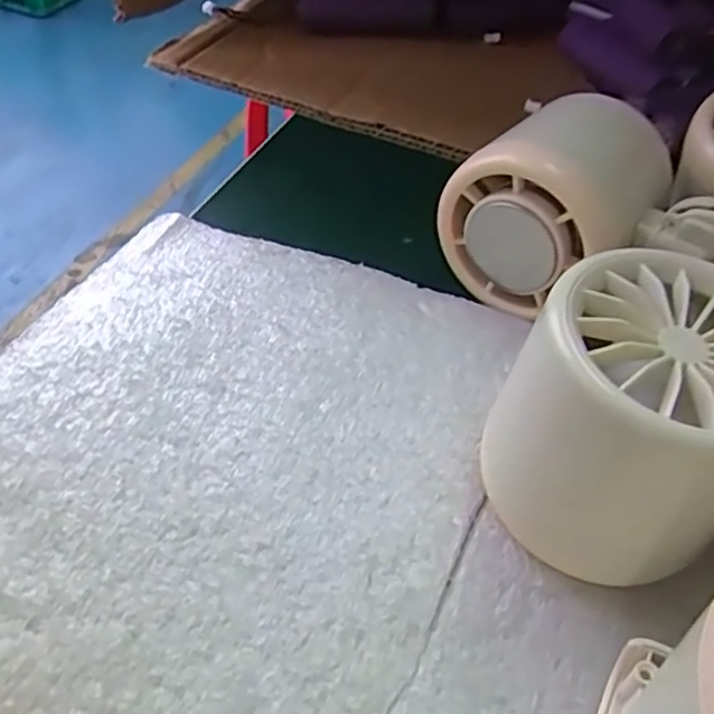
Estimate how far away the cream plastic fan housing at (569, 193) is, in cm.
22.6
